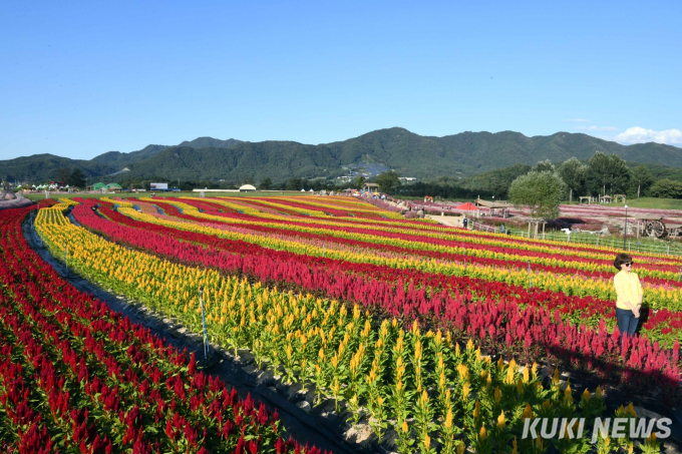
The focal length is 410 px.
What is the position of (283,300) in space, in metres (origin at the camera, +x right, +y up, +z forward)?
(-1.30, -1.64, 9.32)

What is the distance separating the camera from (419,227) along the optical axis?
31469mm

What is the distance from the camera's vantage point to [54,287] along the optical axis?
33.5ft

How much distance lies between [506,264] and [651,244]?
22.7 m

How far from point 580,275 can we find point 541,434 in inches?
424

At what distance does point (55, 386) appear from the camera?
5.45 metres

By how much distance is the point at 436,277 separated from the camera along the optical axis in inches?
472

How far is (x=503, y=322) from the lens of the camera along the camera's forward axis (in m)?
8.41

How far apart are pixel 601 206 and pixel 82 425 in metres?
70.1

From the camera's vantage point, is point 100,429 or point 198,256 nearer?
point 100,429

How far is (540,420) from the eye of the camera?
192 inches

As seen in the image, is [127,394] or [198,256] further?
[198,256]

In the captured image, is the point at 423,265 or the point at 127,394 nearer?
the point at 127,394

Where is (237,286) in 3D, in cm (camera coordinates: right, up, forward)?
(-270, -154, 1080)

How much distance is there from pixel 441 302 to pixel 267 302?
12.6ft

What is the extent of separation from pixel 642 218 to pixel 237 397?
42532mm

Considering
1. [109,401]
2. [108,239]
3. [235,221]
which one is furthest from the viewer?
[235,221]

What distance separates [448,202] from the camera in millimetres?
74125

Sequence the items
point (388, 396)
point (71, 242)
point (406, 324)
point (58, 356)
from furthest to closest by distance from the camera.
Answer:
point (71, 242) → point (406, 324) → point (58, 356) → point (388, 396)

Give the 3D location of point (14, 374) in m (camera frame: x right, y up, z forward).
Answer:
(-4.14, -1.87, 5.27)

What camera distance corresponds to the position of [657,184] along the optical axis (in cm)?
7869

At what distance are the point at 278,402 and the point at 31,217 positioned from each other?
43.2 m

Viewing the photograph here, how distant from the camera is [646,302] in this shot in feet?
32.9
